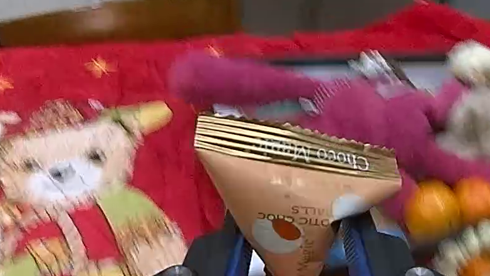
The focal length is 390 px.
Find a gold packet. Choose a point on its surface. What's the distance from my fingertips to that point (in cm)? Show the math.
Where the fingertips would meet: pixel (295, 199), depth ≈ 13.1 cm
Gold packet: pixel (285, 183), depth ≈ 8.8 cm
Ahead = object depth − fingertip depth = 8.8 − 13.1 = -4.3 cm
Right of the fingertips ≈ -0.2 cm
Down from the fingertips ≈ -1.5 cm
Total distance = √(ahead² + right² + down²) = √((-4.3)² + (-0.2)² + (-1.5)²) = 4.6 cm
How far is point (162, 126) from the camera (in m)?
0.33
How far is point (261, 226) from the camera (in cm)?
8.9
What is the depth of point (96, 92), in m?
0.35
